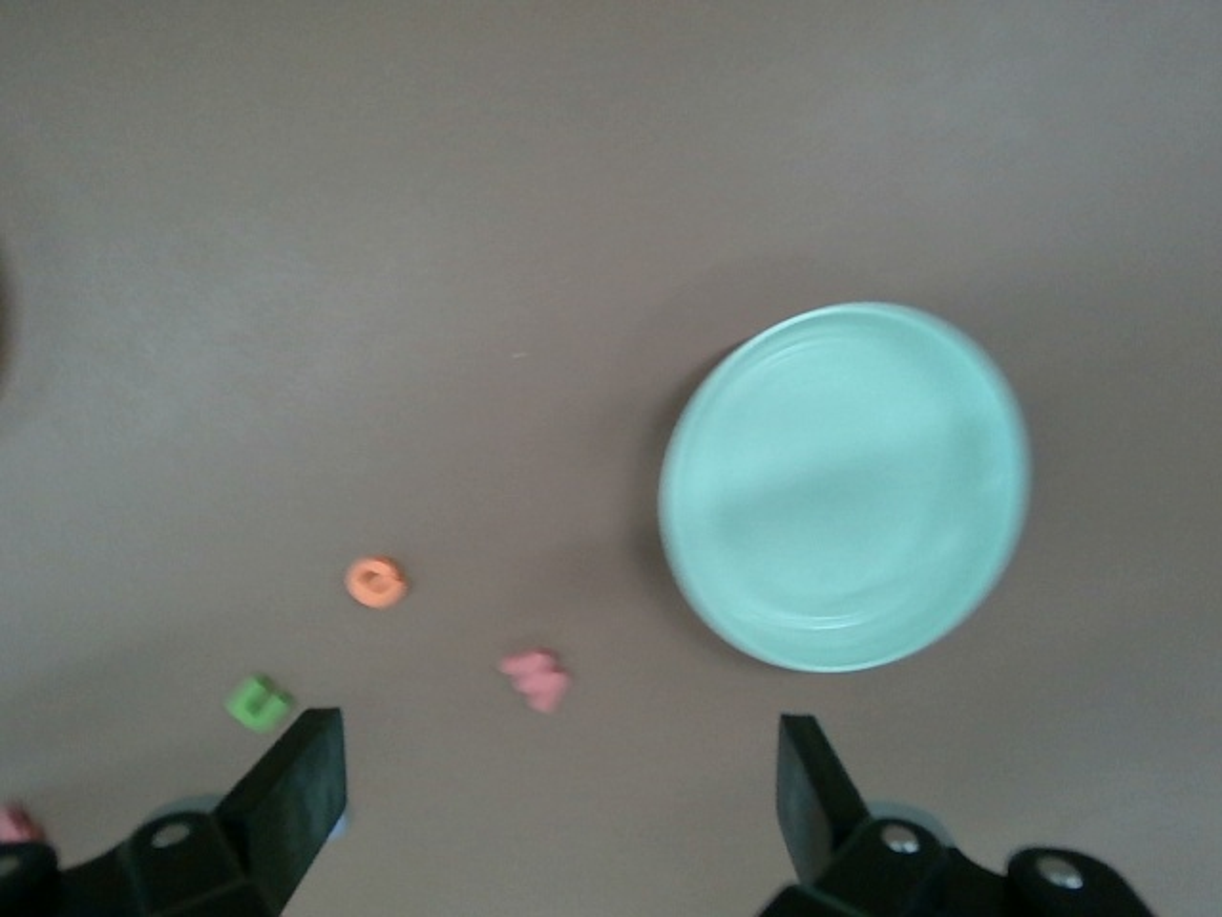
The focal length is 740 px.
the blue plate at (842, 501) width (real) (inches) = 8.1
